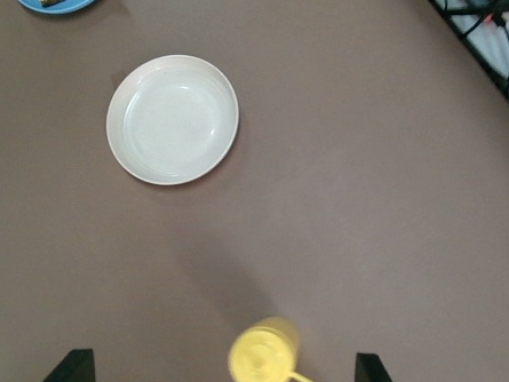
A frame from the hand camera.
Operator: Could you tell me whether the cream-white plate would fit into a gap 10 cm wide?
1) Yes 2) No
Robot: 2
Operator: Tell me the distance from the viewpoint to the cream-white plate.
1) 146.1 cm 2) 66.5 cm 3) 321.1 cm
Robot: 2
